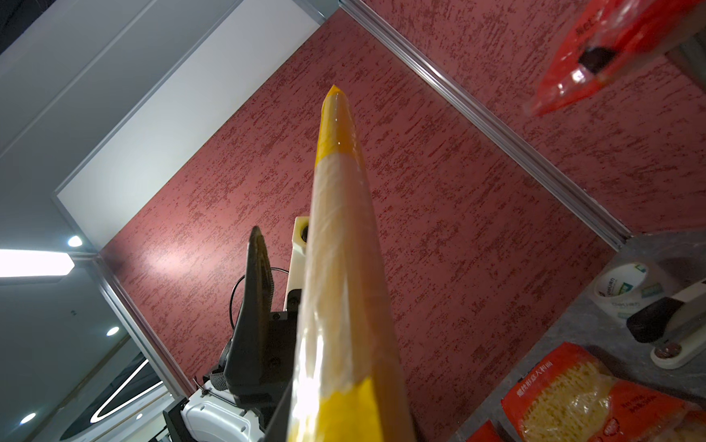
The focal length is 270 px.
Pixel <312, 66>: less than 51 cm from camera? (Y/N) N
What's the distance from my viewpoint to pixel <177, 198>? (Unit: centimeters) 75.8 cm.
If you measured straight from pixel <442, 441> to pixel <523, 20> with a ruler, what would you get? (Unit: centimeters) Approximately 83.4 cm.
